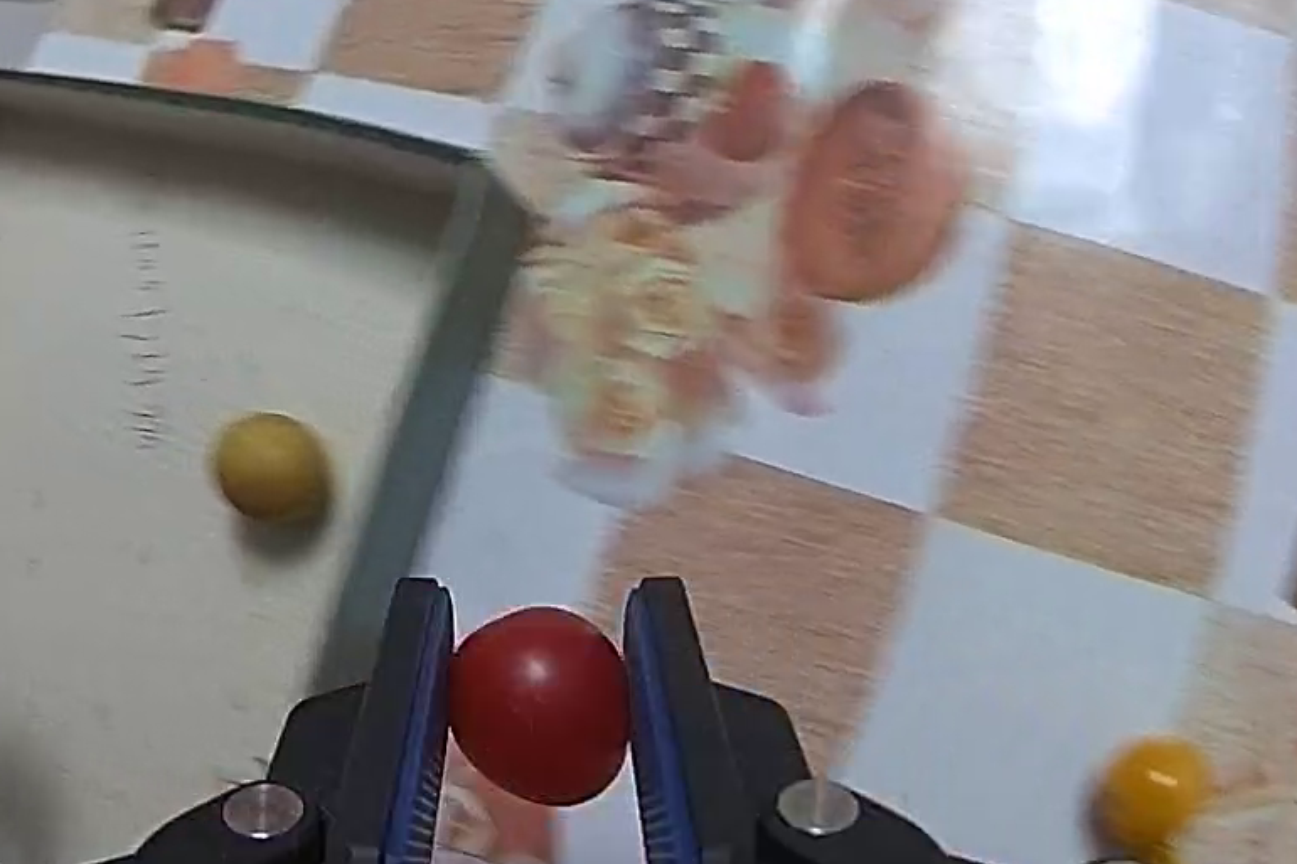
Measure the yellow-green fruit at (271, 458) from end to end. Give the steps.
Real span: about 2.4 cm
Edge pixels: (271, 413), (271, 521)
Span in pixels = 521 - 413 = 108 px
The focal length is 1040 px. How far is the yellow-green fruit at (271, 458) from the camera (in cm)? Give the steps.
Distance from the camera = focal length * real span / span in pixels = 1040 * 2.4 / 108 = 23.1 cm
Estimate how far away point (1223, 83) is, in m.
0.193
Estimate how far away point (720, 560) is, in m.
0.212
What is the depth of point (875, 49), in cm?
22.5
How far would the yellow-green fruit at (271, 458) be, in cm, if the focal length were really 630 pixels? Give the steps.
Distance from the camera = focal length * real span / span in pixels = 630 * 2.4 / 108 = 14.0 cm
